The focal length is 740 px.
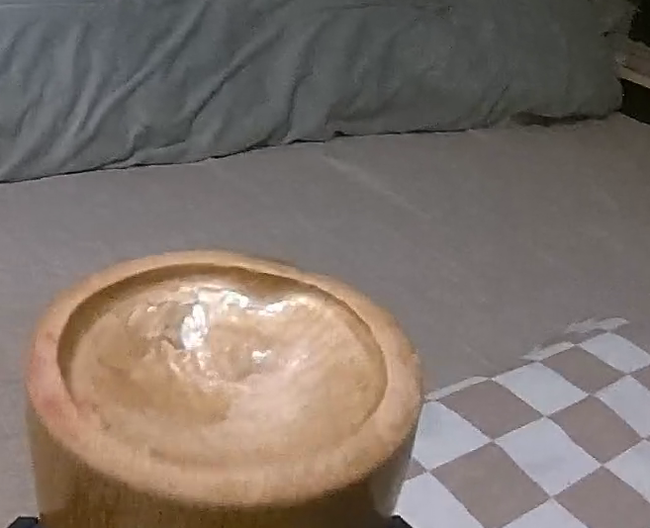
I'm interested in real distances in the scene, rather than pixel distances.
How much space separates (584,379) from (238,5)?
0.73 meters

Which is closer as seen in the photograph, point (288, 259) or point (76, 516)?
point (76, 516)

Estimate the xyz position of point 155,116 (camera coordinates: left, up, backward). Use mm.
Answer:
(185, 169, -804)

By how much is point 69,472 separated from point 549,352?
33.1cm

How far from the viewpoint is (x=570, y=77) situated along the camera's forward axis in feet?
4.15

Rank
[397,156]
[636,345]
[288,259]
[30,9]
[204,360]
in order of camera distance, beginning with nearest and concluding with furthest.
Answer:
1. [204,360]
2. [636,345]
3. [288,259]
4. [30,9]
5. [397,156]

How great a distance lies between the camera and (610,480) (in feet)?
0.97

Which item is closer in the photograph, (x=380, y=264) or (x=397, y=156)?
(x=380, y=264)

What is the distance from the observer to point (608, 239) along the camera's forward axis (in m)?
0.81

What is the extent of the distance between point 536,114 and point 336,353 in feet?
3.95

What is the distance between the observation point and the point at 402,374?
11.9 centimetres

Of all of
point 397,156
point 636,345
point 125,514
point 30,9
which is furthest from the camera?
point 397,156

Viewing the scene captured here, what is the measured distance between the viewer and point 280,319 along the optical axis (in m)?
0.13

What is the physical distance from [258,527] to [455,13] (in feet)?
3.97

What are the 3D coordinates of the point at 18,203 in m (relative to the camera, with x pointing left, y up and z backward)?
(0.289, 0.063, -0.661)

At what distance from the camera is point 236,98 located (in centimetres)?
88.1

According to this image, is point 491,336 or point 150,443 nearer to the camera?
point 150,443

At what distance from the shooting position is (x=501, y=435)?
31.3 cm

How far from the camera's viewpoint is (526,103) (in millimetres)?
1202

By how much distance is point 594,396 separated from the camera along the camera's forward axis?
0.36m

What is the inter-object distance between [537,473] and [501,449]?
0.063 ft

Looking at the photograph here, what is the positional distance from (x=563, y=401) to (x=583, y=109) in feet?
3.55

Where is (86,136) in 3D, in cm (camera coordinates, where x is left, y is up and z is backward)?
(25.0, 14.0, -75.3)
